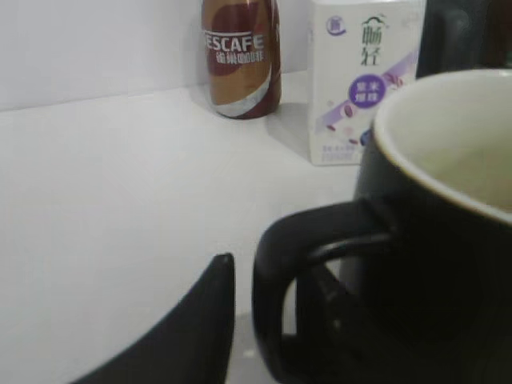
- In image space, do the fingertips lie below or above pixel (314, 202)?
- In the 2D image, the fingertips are below pixel (314, 202).
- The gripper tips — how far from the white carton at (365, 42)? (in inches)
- It's 5.5 inches.
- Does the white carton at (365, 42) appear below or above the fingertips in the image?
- In the image, the white carton at (365, 42) is above the fingertips.
